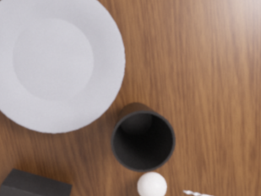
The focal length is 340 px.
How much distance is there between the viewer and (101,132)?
50.3 centimetres

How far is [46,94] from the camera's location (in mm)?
484

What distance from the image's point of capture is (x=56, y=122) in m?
0.48

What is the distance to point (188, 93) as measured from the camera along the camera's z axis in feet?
1.65

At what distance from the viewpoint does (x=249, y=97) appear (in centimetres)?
50.9

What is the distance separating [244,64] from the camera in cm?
50.0

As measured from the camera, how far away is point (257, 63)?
50.1 cm
